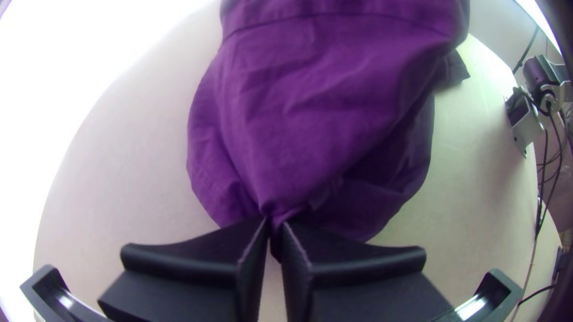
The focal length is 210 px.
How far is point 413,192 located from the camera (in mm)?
133

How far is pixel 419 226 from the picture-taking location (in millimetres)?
134

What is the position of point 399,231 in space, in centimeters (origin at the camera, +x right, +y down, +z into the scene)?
(10.2, 5.3, 13.6)

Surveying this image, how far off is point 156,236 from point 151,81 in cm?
21.4

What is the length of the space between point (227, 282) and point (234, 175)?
0.09 m

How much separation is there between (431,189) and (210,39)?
1.103 feet

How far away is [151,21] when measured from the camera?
1.171 ft

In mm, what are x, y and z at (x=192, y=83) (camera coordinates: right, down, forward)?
(-97, -100, 224)

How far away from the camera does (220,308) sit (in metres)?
0.03

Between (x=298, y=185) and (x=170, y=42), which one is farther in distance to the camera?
(x=170, y=42)

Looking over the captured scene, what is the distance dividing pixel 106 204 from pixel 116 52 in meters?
0.39

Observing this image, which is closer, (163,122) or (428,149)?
(428,149)

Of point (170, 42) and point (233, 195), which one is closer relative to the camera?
point (233, 195)

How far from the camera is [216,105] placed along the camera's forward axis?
0.13 meters

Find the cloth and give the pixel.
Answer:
[316, 113]

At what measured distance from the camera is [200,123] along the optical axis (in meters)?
0.14

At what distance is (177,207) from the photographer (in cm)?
16.8

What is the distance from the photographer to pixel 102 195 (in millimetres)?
184
